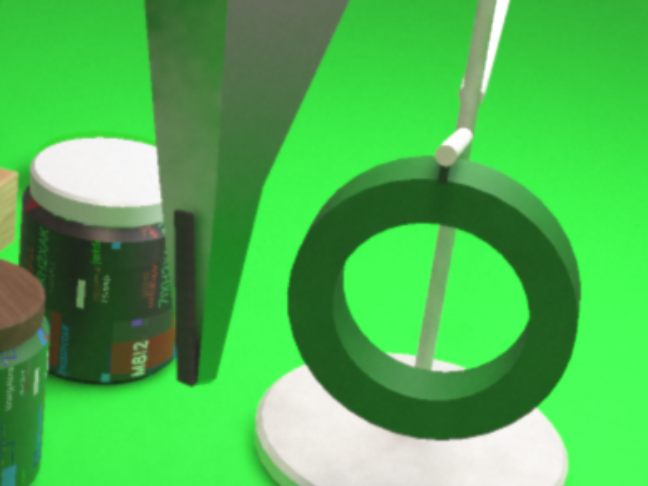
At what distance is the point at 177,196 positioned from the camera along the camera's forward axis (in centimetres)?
34.1

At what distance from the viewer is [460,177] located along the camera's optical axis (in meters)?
0.62

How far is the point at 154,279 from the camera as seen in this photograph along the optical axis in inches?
32.78

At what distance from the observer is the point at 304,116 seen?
1.23 m

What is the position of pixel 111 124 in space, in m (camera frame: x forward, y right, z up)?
(1.170, -0.152, 0.085)

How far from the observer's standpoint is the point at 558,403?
2.954 feet

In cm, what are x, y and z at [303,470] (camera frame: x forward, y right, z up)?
(78.5, -1.0, -10.8)

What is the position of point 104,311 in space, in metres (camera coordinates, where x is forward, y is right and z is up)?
(0.829, -0.111, -0.035)

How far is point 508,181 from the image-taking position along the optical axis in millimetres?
632

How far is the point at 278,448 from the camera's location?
0.80 meters

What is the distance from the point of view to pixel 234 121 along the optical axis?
32.5cm

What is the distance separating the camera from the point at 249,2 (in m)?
0.32
